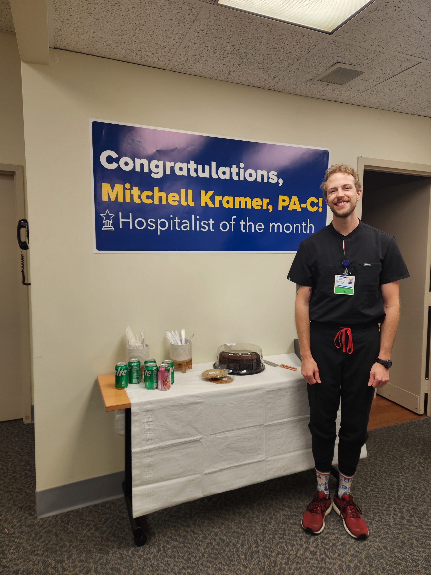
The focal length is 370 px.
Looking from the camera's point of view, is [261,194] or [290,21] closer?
[290,21]

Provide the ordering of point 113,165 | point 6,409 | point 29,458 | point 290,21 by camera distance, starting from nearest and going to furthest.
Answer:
point 290,21 < point 113,165 < point 29,458 < point 6,409

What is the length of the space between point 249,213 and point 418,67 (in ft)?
4.08

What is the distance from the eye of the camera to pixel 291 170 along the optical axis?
2457 mm

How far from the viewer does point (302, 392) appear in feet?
6.97

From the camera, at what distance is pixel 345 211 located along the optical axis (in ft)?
5.97

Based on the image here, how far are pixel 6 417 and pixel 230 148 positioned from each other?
2.74 metres

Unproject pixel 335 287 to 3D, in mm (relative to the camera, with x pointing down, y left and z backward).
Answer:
(2, -611, -1862)

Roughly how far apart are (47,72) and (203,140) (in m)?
0.88

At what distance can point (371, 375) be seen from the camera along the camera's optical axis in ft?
6.11

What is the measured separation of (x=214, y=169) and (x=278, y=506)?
201 cm

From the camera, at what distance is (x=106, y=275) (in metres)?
2.08

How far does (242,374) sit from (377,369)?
0.73 metres

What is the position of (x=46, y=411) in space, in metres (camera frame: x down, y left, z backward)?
(0.68, 0.93, -2.02)

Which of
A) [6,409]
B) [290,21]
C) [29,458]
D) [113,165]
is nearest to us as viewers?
[290,21]

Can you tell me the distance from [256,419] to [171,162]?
154 cm

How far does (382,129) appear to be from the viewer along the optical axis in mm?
2779

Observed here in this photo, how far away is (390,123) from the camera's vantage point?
9.21 feet

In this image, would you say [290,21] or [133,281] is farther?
[133,281]

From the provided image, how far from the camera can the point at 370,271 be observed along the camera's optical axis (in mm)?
1843

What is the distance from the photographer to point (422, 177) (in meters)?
3.15

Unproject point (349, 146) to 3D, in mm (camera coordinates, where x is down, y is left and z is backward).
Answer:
(-1027, -977, -2666)
